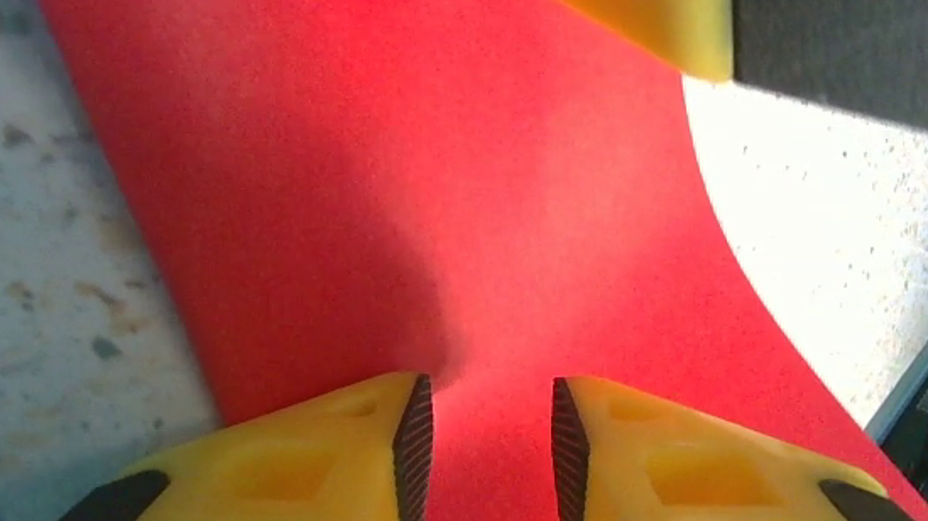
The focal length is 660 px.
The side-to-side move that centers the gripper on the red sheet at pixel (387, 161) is 0.5 inches to the left.
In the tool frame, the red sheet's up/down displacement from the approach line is 1.4 inches up.
